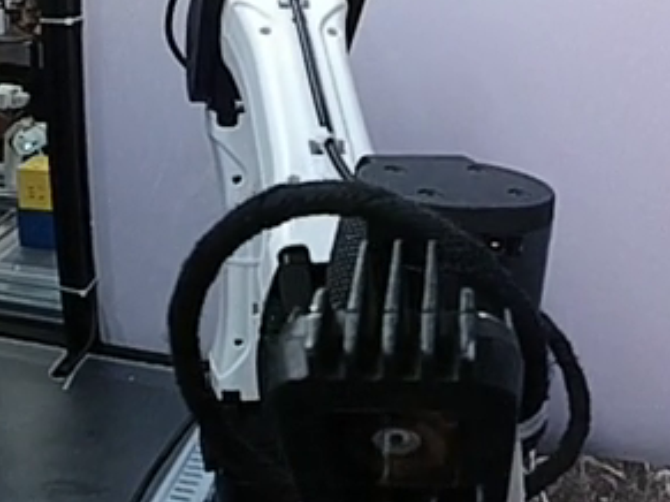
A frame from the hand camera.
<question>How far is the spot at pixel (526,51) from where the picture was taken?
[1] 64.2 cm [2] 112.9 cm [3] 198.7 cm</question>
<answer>[1]</answer>
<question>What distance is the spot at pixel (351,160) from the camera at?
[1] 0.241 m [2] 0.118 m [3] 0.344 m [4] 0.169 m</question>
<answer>[3]</answer>
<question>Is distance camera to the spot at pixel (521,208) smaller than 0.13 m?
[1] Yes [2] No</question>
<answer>[2]</answer>
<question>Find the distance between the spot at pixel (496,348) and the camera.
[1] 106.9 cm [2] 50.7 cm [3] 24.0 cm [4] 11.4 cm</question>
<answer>[4]</answer>
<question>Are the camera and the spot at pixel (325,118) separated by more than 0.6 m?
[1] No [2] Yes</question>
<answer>[1]</answer>
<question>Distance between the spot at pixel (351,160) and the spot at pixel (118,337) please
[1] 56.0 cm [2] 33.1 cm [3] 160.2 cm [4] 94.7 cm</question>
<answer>[1]</answer>
